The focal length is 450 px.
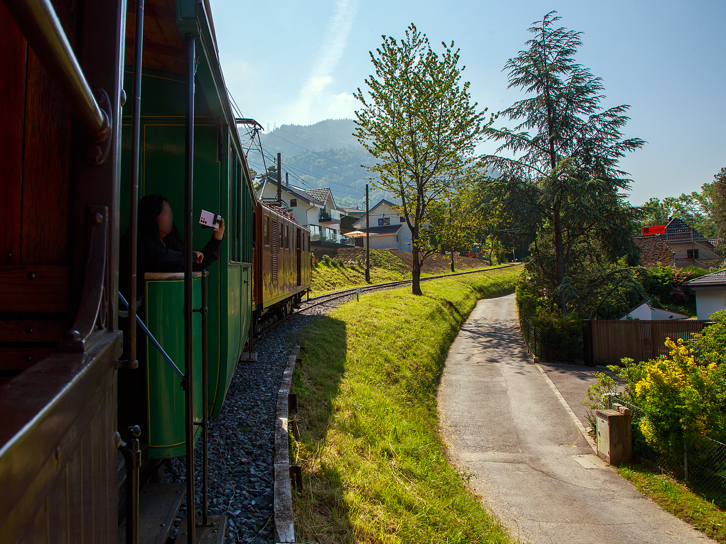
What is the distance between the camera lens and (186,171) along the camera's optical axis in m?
2.11

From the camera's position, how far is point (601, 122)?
18.6 metres

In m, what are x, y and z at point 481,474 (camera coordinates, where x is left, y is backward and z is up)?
(-1.97, -7.60, -3.38)

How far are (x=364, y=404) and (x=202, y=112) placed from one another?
535cm

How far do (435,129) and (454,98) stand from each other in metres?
1.64

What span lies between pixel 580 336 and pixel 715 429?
7626 mm

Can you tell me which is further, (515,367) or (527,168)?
(527,168)

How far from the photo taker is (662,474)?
795cm

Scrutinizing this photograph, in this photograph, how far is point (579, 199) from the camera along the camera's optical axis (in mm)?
17614

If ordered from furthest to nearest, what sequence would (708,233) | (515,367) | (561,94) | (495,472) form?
(708,233) > (561,94) > (515,367) > (495,472)

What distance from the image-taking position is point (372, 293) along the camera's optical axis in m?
21.6

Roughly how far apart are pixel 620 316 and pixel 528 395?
9.40 m

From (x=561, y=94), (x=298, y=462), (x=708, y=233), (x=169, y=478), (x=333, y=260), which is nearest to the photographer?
(x=169, y=478)

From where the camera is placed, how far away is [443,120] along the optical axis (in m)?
22.1

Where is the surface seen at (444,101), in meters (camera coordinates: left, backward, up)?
(-3.93, -21.92, 8.21)

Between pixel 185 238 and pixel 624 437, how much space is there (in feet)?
30.0

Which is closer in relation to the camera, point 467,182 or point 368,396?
point 368,396

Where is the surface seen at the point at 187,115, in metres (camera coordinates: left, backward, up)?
(0.83, -2.12, 0.74)

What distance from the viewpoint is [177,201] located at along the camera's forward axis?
11.5 ft

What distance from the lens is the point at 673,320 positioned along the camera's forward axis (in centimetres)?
1478

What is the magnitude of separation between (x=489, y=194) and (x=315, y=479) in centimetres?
1812

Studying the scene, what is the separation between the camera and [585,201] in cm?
1775

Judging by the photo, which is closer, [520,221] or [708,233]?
[520,221]
